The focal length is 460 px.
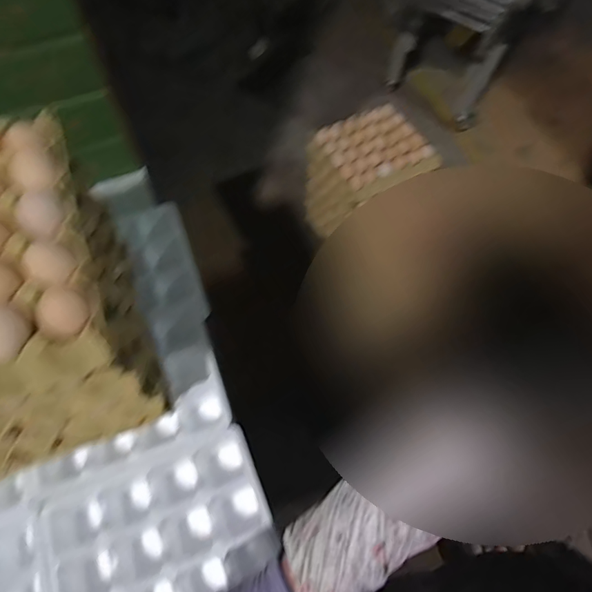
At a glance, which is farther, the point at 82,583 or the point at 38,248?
the point at 82,583

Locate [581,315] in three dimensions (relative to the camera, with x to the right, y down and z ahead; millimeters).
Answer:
(605, 42, 970)

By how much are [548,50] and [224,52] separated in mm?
1502

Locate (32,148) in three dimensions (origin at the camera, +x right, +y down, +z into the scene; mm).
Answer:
(-238, -133, 414)

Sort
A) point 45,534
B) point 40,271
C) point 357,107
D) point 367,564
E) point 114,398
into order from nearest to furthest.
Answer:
point 367,564
point 40,271
point 114,398
point 45,534
point 357,107

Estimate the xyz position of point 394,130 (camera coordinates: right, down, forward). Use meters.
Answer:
(0.299, -0.505, 1.392)

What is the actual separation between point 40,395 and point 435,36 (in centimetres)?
245.1

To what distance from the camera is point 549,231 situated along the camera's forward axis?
0.973 meters

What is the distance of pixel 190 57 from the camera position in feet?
7.997

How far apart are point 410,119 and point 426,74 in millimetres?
251

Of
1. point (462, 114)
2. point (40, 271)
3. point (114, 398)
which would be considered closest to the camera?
point (40, 271)

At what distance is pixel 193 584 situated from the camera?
53.1 cm

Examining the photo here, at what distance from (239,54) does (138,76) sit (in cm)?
54.3

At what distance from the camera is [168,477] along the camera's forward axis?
0.589 m

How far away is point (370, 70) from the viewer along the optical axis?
8.161ft

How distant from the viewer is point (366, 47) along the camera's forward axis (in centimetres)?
248.0

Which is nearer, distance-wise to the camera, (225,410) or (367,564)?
(367,564)

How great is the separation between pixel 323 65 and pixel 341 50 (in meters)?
0.124

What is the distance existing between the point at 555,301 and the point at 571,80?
1.628 m

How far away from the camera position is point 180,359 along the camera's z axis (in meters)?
0.624

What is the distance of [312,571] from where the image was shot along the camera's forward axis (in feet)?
1.128

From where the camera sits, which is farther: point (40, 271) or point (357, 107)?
point (357, 107)

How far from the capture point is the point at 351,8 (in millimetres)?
2426
